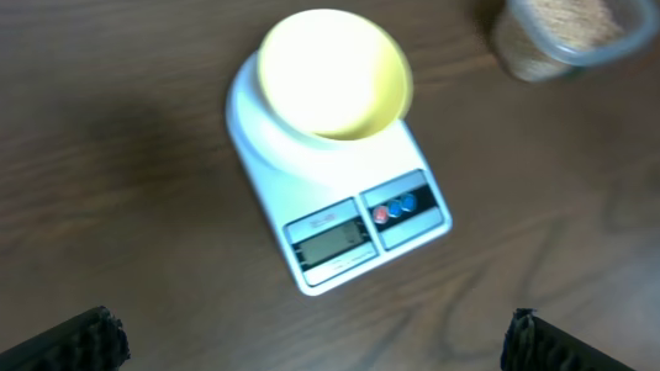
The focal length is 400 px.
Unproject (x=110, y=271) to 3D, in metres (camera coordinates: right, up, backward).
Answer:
(-0.171, -0.067, -0.303)

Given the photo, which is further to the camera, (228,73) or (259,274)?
(228,73)

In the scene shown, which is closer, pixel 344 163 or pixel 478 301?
pixel 344 163

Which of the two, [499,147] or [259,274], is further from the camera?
[499,147]

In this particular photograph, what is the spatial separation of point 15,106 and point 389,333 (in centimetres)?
37.0

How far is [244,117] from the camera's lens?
32.8cm

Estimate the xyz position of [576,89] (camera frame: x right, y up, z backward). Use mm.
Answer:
(292, 114, -482)

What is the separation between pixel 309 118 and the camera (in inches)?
13.42

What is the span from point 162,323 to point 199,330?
2.8 cm

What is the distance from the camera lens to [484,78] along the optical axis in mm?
455

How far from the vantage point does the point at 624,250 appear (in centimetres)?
41.9

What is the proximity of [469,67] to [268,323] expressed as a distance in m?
0.347

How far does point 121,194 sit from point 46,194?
0.186 feet

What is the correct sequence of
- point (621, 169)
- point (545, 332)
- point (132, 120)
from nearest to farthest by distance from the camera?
point (545, 332)
point (132, 120)
point (621, 169)

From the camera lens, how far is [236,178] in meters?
0.352

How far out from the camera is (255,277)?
1.073ft

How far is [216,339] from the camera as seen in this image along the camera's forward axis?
305 millimetres

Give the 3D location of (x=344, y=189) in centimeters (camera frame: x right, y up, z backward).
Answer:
(1.2, -0.3, -34.7)

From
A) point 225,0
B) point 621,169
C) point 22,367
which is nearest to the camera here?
point 22,367

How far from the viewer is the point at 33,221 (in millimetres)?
303

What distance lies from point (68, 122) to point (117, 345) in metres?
0.311

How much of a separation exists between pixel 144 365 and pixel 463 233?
29.4 cm

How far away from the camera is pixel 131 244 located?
0.313 metres
